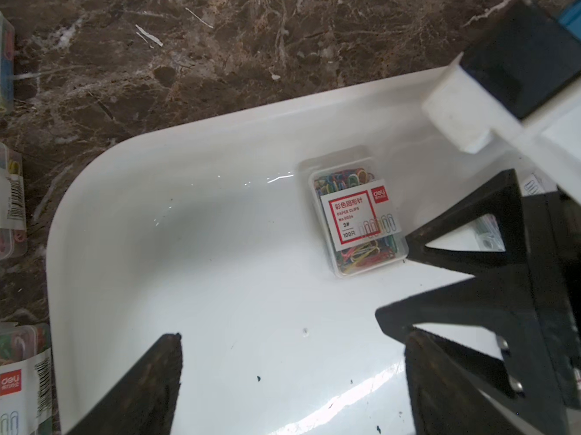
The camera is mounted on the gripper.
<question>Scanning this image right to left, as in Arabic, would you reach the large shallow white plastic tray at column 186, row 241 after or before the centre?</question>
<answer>After</answer>
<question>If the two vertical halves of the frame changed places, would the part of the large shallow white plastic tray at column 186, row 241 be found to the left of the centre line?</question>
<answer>No</answer>
